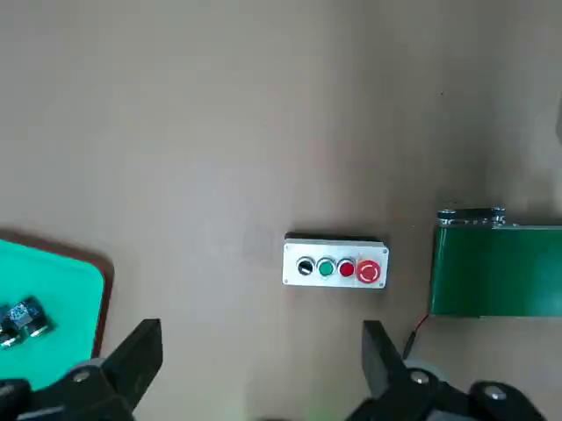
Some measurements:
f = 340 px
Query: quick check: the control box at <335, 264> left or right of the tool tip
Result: right
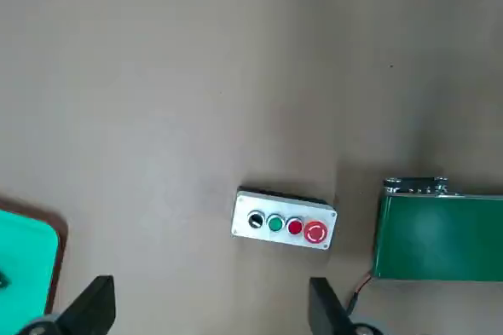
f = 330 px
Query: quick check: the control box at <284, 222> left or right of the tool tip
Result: right
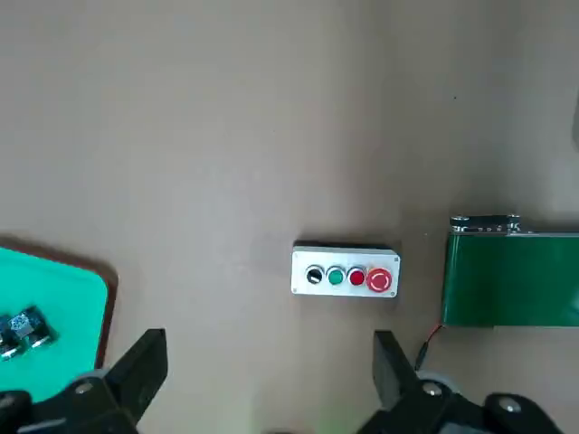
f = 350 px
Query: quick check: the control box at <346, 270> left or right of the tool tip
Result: right
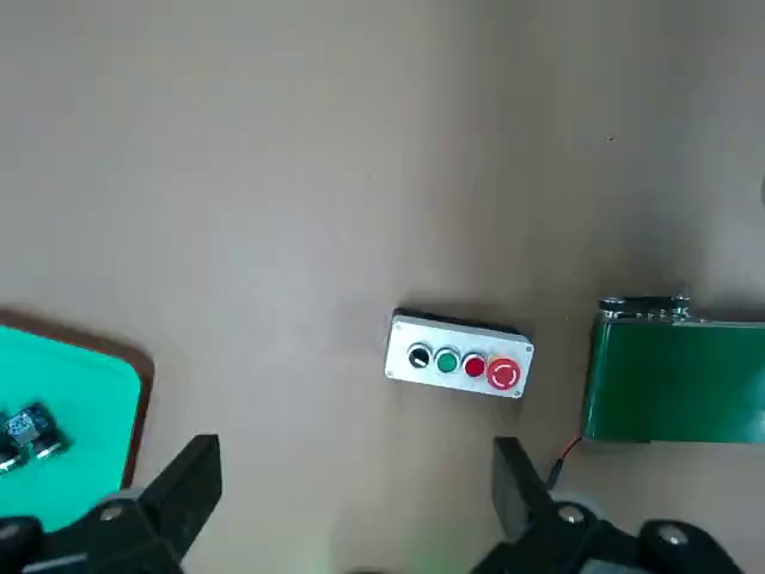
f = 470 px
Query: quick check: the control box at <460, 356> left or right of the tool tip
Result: right
